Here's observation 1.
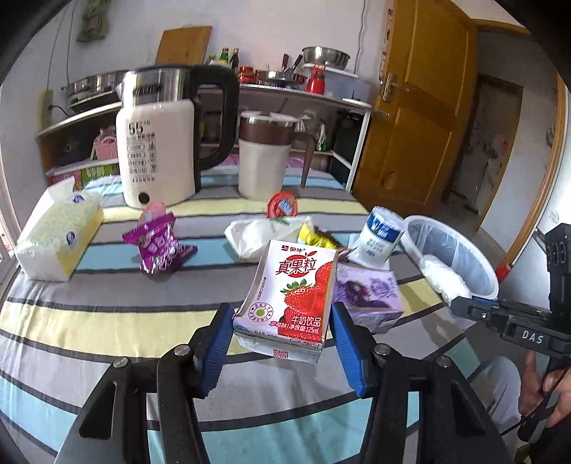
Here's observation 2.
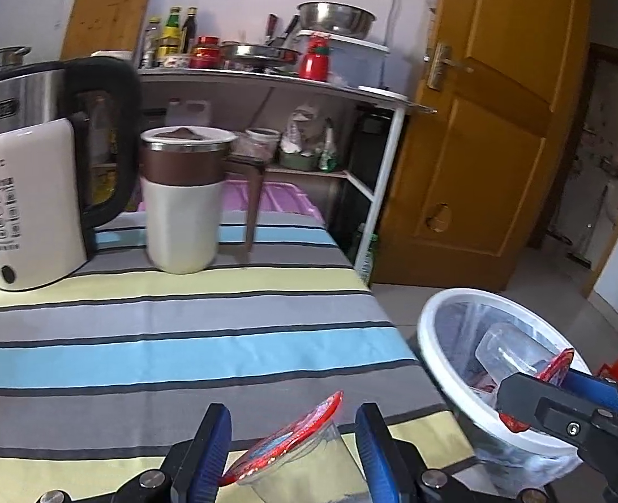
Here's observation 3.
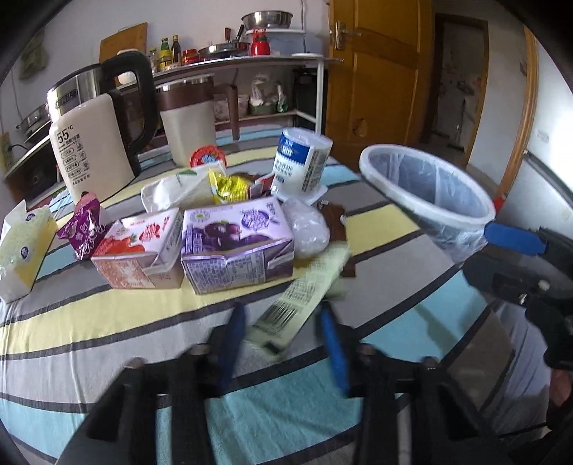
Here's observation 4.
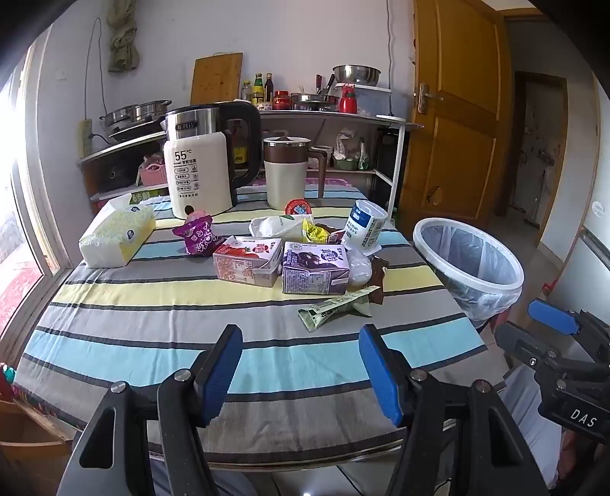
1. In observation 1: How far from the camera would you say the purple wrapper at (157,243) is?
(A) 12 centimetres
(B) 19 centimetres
(B)
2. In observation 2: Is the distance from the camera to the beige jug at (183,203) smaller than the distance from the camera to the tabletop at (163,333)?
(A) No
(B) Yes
(A)
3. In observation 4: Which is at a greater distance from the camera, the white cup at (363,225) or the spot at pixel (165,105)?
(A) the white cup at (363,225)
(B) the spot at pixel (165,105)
(B)
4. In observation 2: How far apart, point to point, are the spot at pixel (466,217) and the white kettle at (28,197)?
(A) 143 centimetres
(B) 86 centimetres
(A)
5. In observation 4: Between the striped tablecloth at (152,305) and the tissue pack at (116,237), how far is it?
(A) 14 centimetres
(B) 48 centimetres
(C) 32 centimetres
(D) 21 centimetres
(A)
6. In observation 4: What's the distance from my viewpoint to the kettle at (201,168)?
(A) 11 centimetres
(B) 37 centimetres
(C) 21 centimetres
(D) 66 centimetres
(B)
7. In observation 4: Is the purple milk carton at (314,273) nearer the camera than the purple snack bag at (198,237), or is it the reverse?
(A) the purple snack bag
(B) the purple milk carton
(B)
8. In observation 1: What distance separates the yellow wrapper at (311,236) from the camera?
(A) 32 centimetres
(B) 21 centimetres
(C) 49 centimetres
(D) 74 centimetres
(B)
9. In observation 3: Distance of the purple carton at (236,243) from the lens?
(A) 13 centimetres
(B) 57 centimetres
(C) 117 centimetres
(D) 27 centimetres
(A)
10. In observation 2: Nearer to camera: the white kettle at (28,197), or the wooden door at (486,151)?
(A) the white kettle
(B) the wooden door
(A)
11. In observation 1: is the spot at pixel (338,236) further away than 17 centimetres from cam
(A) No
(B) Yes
(B)
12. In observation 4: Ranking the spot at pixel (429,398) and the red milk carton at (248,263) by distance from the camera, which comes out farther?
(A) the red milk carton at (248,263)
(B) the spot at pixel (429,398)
(A)
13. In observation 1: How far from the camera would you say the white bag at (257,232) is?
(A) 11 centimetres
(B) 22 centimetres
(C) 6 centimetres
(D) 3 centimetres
(B)
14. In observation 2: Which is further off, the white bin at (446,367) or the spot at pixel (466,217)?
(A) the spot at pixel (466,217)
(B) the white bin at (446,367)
(A)
